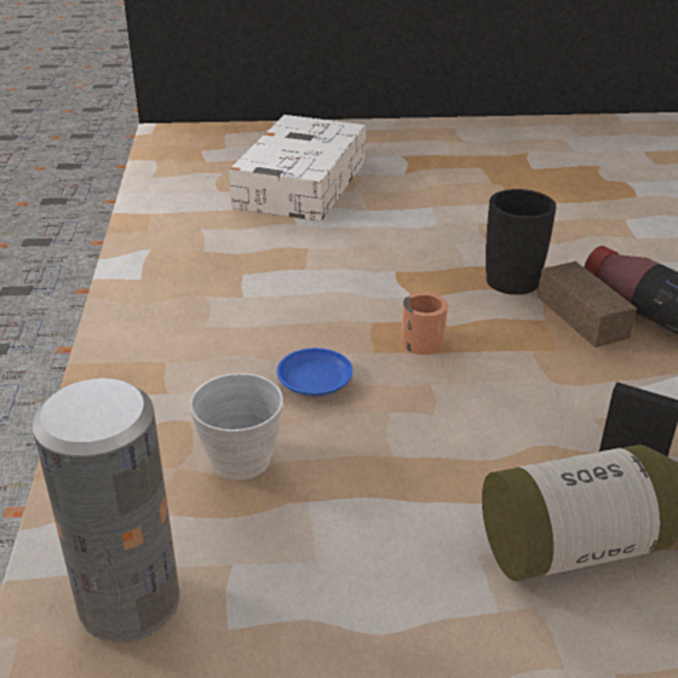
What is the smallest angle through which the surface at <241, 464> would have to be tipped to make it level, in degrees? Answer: 76
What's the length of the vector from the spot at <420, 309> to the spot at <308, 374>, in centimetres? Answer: 10.3
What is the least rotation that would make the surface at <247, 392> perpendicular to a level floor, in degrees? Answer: 9
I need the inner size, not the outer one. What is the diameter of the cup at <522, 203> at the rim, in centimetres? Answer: 4.6
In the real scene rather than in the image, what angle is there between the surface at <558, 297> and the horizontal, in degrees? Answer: 90
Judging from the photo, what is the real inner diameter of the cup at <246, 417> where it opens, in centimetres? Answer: 5.4
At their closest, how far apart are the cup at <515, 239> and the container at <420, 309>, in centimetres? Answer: 8.1
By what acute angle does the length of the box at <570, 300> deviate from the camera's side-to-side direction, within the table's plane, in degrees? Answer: 67
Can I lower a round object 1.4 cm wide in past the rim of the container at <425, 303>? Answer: yep
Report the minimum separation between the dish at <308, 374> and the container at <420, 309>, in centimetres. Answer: 5.0
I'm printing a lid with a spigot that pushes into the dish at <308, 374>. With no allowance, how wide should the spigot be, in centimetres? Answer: 5.0
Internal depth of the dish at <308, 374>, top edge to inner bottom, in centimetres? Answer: 0.7
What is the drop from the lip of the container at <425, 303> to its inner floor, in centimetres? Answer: 3.2
